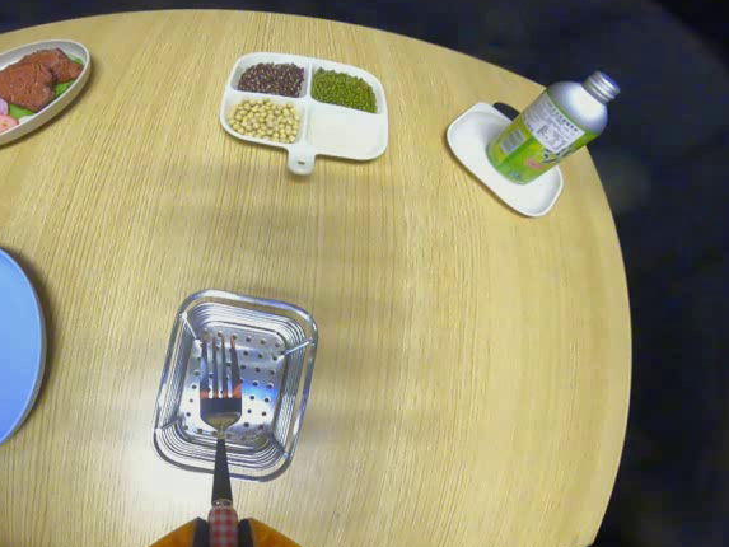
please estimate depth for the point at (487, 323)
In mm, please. 355
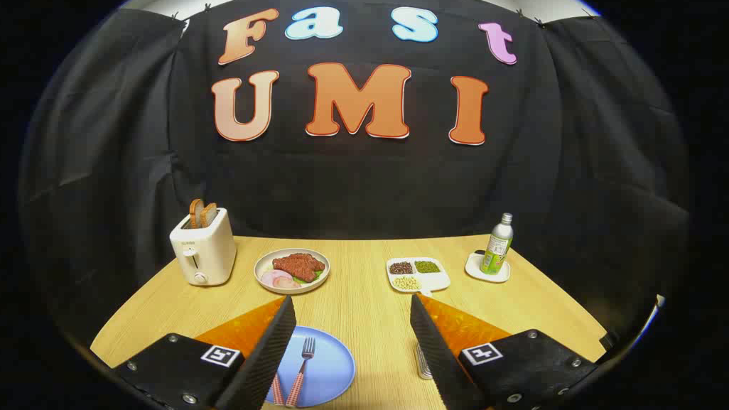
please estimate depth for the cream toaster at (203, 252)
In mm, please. 445
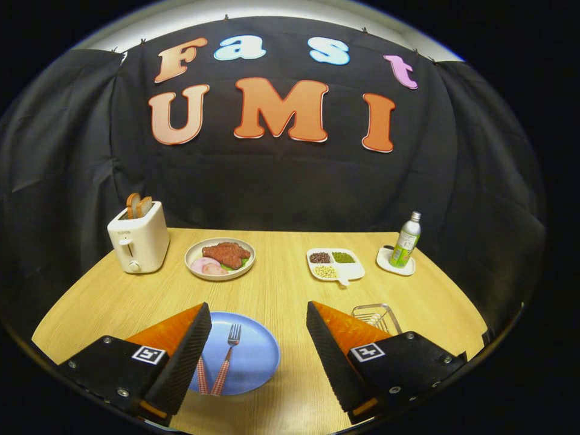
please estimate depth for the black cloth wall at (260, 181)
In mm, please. 828
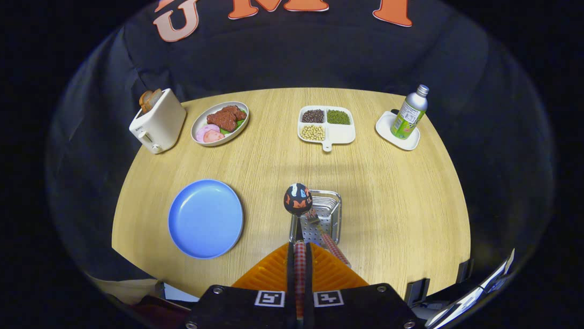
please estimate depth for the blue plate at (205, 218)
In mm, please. 352
